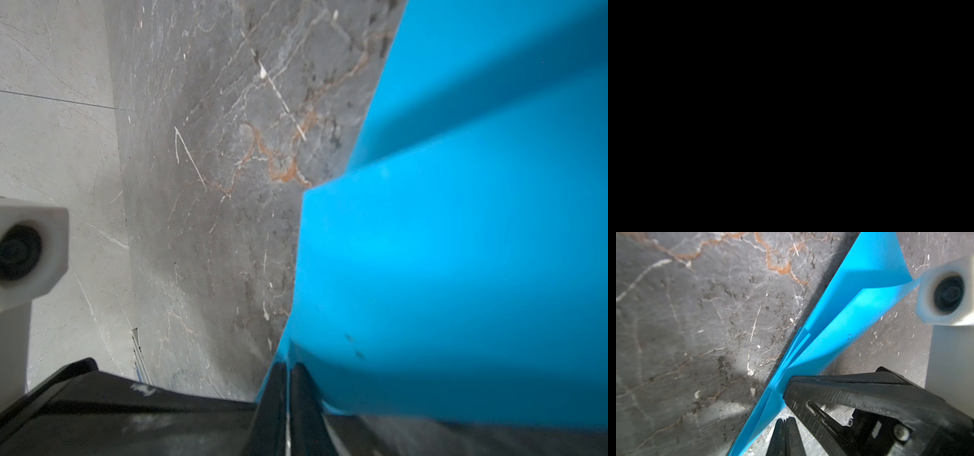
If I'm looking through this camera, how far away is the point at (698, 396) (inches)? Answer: about 2.9 in
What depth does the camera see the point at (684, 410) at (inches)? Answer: about 2.8 in
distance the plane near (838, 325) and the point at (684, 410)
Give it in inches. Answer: about 3.8 in
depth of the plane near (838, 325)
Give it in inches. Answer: about 3.9 in
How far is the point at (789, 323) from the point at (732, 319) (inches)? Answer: about 1.4 in
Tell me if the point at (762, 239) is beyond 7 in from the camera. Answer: no
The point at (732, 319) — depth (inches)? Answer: about 3.0 in
